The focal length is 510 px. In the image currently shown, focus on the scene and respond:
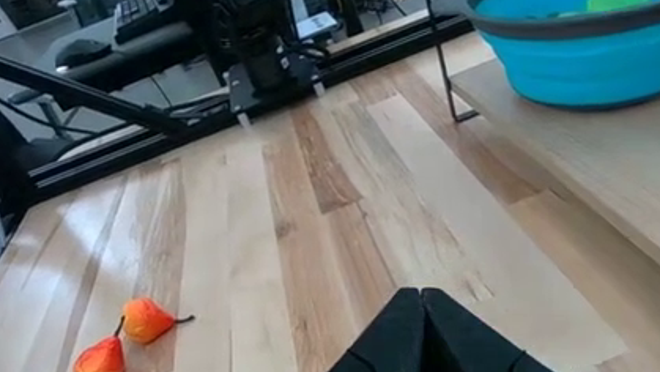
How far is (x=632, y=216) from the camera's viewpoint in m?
0.262

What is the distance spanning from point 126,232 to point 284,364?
0.300 meters

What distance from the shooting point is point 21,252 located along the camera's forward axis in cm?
60.0

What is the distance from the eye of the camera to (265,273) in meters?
0.411

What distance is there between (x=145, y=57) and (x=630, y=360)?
1.018 m

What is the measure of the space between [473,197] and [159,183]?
0.392m

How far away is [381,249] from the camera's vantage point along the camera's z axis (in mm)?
385

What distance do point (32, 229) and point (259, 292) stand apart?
0.397 m

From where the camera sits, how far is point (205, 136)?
2.324 feet

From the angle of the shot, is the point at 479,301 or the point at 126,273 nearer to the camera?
the point at 479,301

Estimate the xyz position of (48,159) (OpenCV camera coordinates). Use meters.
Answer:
(-0.400, -0.035, 0.768)

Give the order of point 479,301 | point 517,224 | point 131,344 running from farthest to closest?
point 131,344 > point 517,224 > point 479,301

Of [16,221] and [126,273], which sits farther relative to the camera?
[16,221]

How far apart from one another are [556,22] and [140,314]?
345 millimetres

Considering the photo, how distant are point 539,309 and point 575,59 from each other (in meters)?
0.159

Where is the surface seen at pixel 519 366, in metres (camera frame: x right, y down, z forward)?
(0.026, 0.025, 0.066)

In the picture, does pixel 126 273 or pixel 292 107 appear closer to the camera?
pixel 126 273

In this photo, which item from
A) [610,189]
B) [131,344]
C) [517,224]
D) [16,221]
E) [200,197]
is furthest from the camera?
[16,221]

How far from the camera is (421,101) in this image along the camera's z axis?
1.888 feet

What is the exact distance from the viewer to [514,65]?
0.361m

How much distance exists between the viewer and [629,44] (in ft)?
0.973

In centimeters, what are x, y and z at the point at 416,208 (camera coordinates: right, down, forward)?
(7.1, 1.9, 41.4)

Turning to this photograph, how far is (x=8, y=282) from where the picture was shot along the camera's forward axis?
548 millimetres
